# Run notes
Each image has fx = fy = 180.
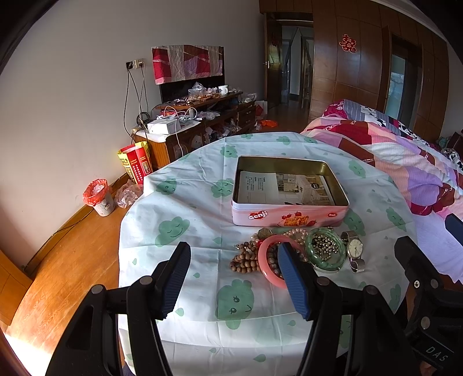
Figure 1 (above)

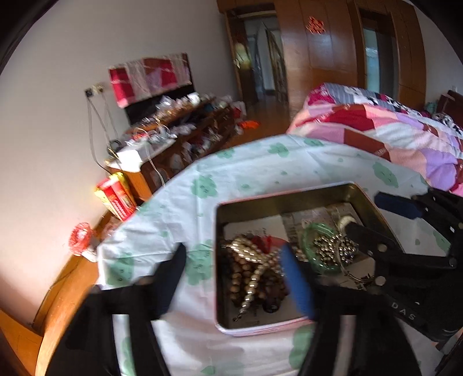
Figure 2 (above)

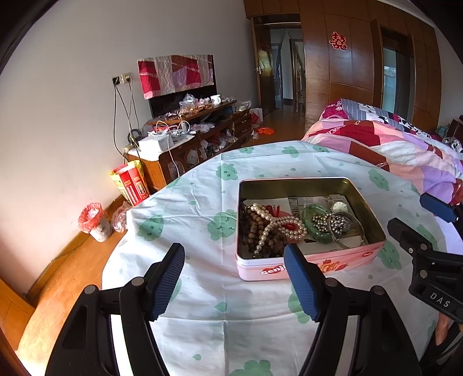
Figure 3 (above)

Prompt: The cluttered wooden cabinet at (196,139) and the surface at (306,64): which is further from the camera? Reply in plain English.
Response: Of the two, the cluttered wooden cabinet at (196,139) and the surface at (306,64), the farther is the surface at (306,64).

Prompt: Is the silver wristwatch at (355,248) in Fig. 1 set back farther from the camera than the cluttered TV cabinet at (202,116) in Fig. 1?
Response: no

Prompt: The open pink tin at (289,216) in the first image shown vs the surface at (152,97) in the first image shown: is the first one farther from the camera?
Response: no

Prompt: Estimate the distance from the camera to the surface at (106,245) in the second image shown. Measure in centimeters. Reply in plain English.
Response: The depth at the surface at (106,245) in the second image shown is 24.0 cm.

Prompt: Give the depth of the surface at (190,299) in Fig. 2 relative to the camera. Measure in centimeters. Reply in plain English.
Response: The distance between the lens and the surface at (190,299) in Fig. 2 is 16.9 cm.

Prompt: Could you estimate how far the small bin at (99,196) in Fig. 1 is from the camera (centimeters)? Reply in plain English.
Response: The camera's distance to the small bin at (99,196) in Fig. 1 comes out to 98.4 cm.

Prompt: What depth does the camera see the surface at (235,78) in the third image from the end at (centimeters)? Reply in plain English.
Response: The depth at the surface at (235,78) in the third image from the end is 203.8 cm.

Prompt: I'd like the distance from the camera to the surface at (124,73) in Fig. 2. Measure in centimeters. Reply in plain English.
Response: The range from the camera to the surface at (124,73) in Fig. 2 is 87.2 cm.

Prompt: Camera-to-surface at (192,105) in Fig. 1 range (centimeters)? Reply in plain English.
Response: The photo places the surface at (192,105) in Fig. 1 at a depth of 121.9 cm.

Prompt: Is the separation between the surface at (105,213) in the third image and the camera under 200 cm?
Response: yes

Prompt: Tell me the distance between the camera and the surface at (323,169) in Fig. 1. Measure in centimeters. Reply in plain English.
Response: The estimated depth of the surface at (323,169) in Fig. 1 from the camera is 36.0 cm.

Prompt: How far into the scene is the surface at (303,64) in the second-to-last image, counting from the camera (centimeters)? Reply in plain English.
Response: The surface at (303,64) in the second-to-last image has a depth from the camera of 204.7 cm.

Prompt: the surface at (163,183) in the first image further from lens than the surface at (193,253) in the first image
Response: yes

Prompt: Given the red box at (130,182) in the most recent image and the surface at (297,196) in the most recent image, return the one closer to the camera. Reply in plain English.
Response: Comparing the red box at (130,182) in the most recent image and the surface at (297,196) in the most recent image, the smaller distance from the camera belongs to the surface at (297,196) in the most recent image.

